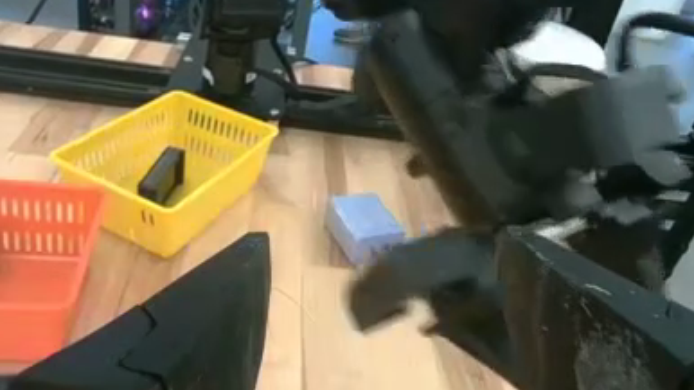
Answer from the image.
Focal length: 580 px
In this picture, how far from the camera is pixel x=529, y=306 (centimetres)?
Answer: 9.4
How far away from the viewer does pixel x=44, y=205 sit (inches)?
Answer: 15.4
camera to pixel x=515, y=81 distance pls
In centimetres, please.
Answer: 27.1
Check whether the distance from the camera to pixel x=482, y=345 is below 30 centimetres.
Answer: yes
